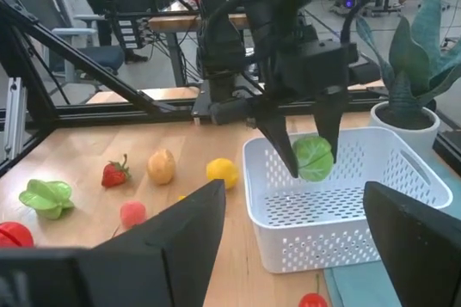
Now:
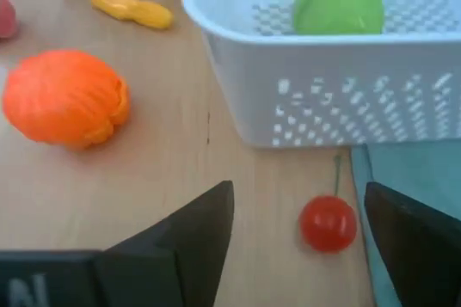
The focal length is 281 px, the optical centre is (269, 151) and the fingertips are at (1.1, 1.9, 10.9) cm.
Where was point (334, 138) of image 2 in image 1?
[312, 264]
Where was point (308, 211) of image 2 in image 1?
[302, 301]
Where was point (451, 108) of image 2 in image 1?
[364, 246]
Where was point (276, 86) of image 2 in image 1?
[282, 241]
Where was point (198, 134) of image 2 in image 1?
[242, 269]
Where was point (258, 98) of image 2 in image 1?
[274, 247]
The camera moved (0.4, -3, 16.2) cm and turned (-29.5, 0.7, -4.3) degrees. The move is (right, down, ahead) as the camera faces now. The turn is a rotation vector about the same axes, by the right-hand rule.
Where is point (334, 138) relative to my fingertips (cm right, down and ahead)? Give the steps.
Same point in image 1: (312, 264)
Lens distortion: small
With the camera's turn undone = (312, 264) rotated by (29.5, -0.7, 4.3) degrees = (303, 116)
Shift in x = 303 - 334 = -31 px
Pixels from centre = 303 - 269 = 34 px
Depth = (focal length * move right - pixels from centre * move ahead) / shift = (281 * 0.4 - 34 * 16.2) / (-31) = (112.4 - 550.8) / (-31) = -438.4 / (-31) = 14.1 cm
Right of the camera = (x - centre x) * depth / focal length = (334 - 269) * 14.1 / 281 = 3.3 cm
Down from the camera = (y - centre y) * depth / focal length = (138 - 151) * 14.1 / 281 = -0.7 cm
Offset = (right, down, depth) - fingertips = (3.3, -0.7, 14.1) - (1.1, 1.9, 10.9) = (2.2, -2.6, 3.2) cm
Between the fingers? no
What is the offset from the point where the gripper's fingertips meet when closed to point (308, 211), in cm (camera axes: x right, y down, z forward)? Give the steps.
Same point in image 1: (302, 301)
Lens distortion: small
With the camera's turn undone = (302, 301) rotated by (29.5, -0.7, 4.3) degrees = (290, 146)
Shift in y = 146 - 211 = -65 px
Pixels from centre = 146 - 151 = -5 px
Depth = (focal length * move down - pixels from centre * move ahead) / shift = (281 * (-3) - (-5) * 16.2) / (-65) = (-843 - (-81)) / (-65) = -762 / (-65) = 11.7 cm
Right of the camera = (x - centre x) * depth / focal length = (308 - 269) * 11.7 / 281 = 1.6 cm
Down from the camera = (y - centre y) * depth / focal length = (211 - 151) * 11.7 / 281 = 2.5 cm
Offset = (right, down, depth) - fingertips = (1.6, 2.5, 11.7) - (1.1, 1.9, 10.9) = (0.5, 0.6, 0.8) cm
Between the fingers? maybe
